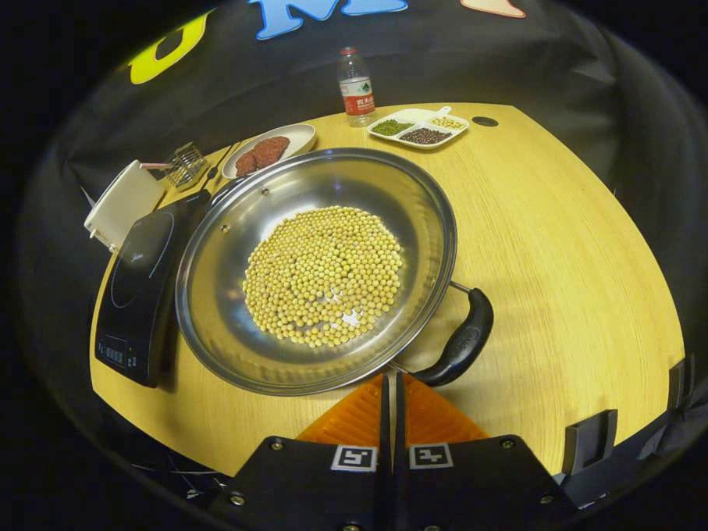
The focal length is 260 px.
- the pot @ (316, 269) → point (182, 217) length (cm): 26.7
- the table @ (574, 246) distance from point (455, 306) (cm): 17.0
- range to point (182, 217) (cm): 32.3
- point (455, 306) vs the pot @ (316, 269) nearer: point (455, 306)
- nearer of the table @ (574, 246) and point (309, 130): table @ (574, 246)
- point (434, 151) depth from viewpoint (cm): 34.9
- closer one (point (542, 336), point (560, 122)): point (542, 336)
